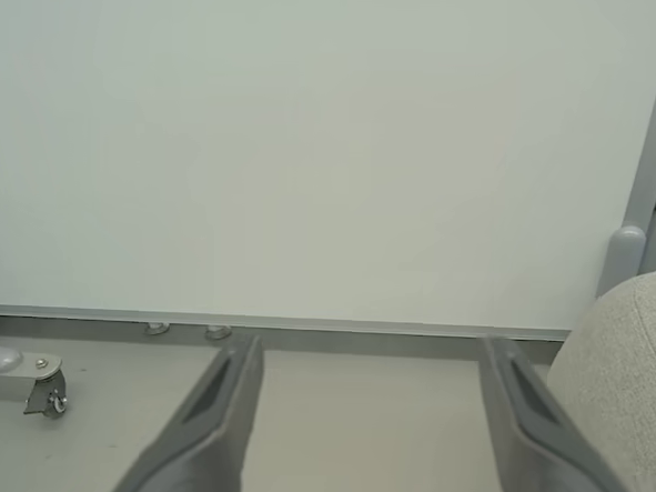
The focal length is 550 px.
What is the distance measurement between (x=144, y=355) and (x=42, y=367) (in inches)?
5.62

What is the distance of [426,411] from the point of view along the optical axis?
657 mm

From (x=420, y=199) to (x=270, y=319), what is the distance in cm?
26.9

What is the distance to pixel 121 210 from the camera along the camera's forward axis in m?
0.692

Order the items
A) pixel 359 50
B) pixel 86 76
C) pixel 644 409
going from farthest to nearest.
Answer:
1. pixel 86 76
2. pixel 359 50
3. pixel 644 409

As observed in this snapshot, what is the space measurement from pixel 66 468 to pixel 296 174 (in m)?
0.439

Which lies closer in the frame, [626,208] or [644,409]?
[644,409]

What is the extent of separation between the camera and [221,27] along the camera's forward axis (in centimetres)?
56.6

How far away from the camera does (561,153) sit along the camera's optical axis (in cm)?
57.0

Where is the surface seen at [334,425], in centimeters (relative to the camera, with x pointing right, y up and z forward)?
(0.9, -22.0, 64.9)

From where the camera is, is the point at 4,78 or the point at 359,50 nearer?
the point at 359,50

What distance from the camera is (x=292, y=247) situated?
0.681m

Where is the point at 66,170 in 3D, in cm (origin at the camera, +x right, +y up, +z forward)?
(-31.3, 8.9, 67.5)

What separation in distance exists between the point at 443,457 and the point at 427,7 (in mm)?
468

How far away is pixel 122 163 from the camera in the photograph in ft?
2.159

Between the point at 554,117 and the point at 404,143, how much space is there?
6.02 inches

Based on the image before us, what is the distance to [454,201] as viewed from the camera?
2.019 feet

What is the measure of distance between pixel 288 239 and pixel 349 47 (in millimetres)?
232

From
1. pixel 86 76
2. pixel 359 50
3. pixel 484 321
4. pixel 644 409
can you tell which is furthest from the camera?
pixel 484 321

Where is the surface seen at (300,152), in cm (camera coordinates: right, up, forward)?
(-2.9, 10.2, 61.8)

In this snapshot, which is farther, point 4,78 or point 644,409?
point 4,78

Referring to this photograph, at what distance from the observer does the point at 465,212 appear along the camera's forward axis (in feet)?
2.033

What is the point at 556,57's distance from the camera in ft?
1.736
